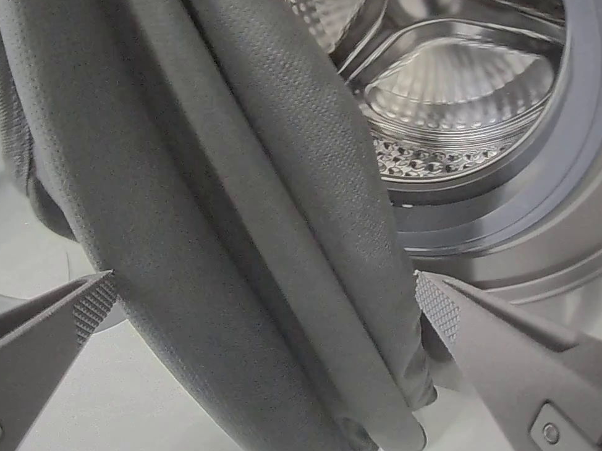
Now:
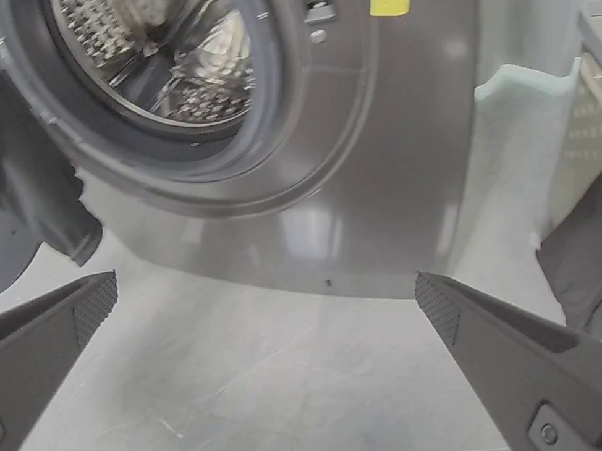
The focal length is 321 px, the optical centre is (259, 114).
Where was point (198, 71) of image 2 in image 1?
[369, 114]
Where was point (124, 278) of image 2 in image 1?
hidden
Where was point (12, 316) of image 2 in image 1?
on the gripper
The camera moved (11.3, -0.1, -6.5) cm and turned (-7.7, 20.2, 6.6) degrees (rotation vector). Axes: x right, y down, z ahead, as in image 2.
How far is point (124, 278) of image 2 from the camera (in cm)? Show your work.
In image 1: hidden, so can't triangulate
Estimated depth ≈ 63.4 cm
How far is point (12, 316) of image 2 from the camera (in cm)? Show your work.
In image 1: it moves with the camera, so can't triangulate
Estimated depth ≈ 5.7 cm
